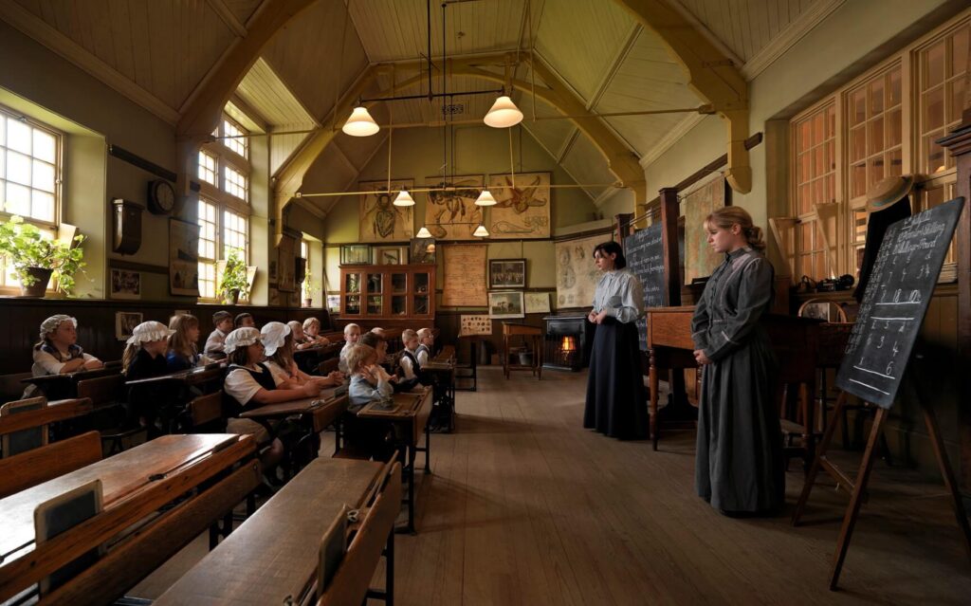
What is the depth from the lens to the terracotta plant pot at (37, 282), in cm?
381.2
